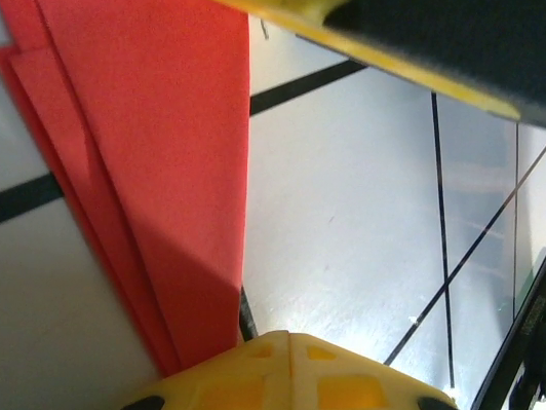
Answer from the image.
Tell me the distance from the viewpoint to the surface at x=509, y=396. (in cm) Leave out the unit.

25.5

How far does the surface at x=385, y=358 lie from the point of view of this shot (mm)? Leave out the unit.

140

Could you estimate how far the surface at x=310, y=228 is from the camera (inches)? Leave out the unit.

4.0

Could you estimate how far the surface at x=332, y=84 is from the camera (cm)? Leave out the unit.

10.0

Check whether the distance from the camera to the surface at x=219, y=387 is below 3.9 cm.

No.

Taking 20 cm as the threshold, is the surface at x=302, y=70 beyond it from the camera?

No.

